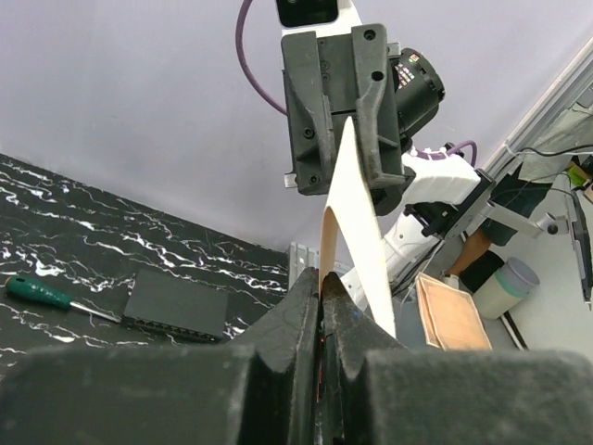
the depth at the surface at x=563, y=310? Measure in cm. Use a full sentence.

From where the picture was taken, the surface at x=563, y=310 is about 238.1 cm away.

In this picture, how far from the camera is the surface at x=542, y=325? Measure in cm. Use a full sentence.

The camera sees the surface at x=542, y=325 at a depth of 247.7 cm.

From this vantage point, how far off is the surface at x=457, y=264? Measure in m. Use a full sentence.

Measured from the camera, the surface at x=457, y=264 is 2.895 m away.

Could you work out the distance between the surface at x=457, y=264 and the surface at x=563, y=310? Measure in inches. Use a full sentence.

distance from the surface at x=457, y=264 to the surface at x=563, y=310 is roughly 29.4 in

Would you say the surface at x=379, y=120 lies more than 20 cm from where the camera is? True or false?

True

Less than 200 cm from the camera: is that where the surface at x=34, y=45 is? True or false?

True

